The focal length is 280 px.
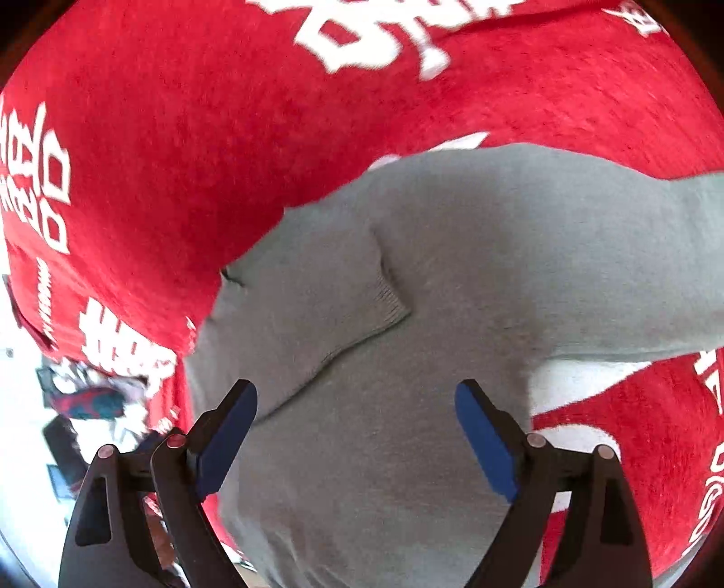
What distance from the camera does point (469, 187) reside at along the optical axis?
0.168 meters

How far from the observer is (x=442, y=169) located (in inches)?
7.17

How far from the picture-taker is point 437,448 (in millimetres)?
149

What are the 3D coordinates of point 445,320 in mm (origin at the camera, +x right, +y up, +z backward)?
(55, -7, -164)

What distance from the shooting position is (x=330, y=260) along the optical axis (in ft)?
0.788

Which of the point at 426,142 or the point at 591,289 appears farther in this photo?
the point at 426,142

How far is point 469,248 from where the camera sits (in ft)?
0.531

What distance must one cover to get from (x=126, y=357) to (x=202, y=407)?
1.546 ft

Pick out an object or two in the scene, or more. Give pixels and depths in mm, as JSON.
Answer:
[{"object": "red cloth", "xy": [180, 158], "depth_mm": 196}, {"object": "garment", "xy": [452, 281], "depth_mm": 166}, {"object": "ribbed sleeve cuff", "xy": [385, 302], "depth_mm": 195}]

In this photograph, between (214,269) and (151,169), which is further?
(214,269)

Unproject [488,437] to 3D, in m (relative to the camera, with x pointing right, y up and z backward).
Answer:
(0.045, -0.043, -0.078)

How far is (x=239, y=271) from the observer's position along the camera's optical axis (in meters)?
0.346

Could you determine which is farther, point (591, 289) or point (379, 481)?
point (379, 481)

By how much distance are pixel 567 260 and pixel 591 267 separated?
0.054ft

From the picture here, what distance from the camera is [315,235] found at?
26.0 centimetres

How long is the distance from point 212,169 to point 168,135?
2.38 inches

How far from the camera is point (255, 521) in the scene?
242 mm

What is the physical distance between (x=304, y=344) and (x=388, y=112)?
227mm
